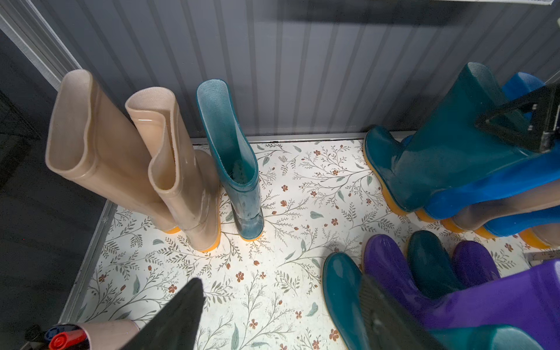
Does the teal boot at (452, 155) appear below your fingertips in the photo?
No.
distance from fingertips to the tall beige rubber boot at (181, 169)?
0.160m.
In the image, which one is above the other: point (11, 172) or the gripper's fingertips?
Point (11, 172).
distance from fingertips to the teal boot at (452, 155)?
0.382m.
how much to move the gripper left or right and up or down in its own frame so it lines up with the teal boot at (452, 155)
Right by 0.291m, down by 0.033m.
